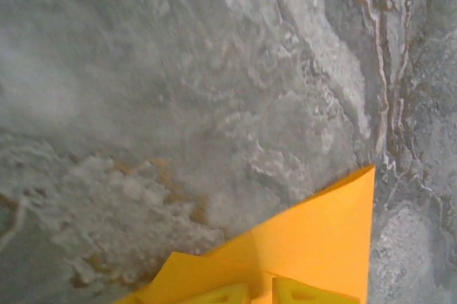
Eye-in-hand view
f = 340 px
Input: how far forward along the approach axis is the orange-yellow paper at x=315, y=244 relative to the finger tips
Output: 17 mm
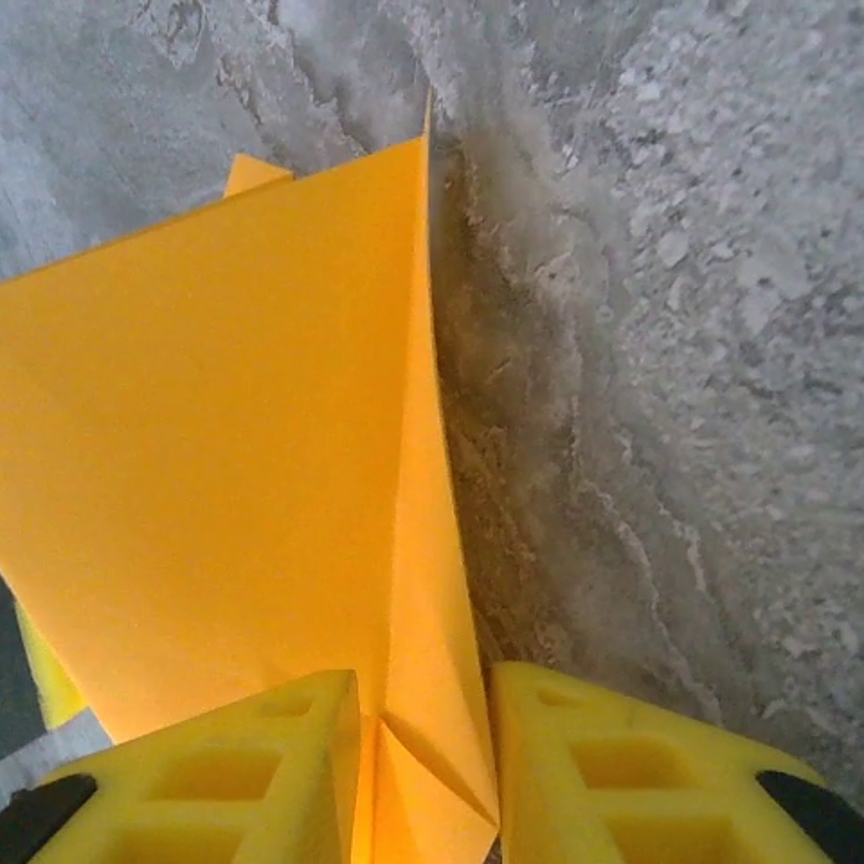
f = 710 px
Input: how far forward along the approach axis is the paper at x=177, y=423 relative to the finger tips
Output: 35 mm
